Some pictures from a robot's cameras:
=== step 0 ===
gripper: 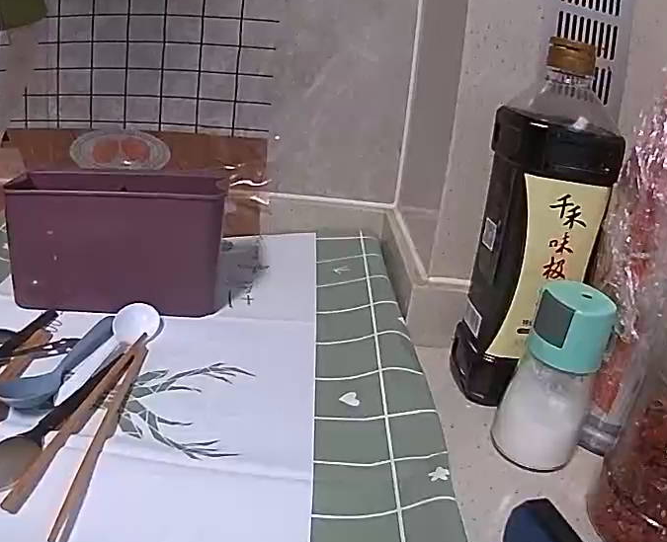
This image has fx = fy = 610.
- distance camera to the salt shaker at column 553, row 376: 35.8 cm
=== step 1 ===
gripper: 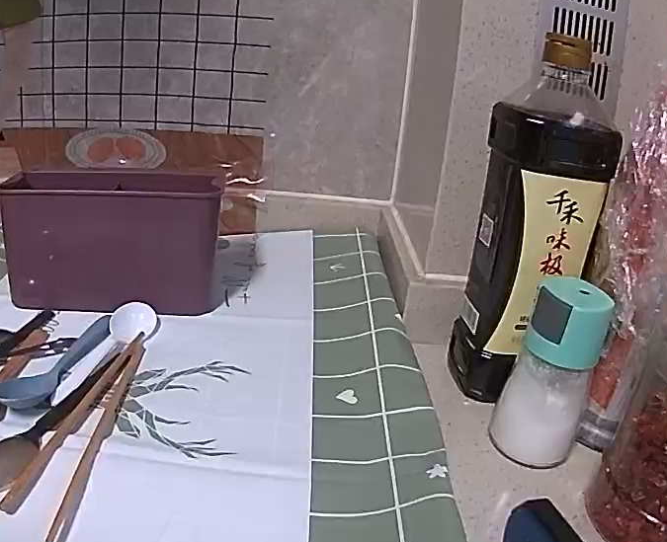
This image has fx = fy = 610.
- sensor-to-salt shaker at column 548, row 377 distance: 36.0 cm
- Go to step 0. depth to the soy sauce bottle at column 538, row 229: 38.9 cm
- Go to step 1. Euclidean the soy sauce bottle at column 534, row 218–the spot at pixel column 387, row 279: 21.6 cm
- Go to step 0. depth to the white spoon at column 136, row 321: 47.4 cm
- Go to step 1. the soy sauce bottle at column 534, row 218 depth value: 38.7 cm
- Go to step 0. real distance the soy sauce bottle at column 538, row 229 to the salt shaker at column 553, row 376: 9.7 cm
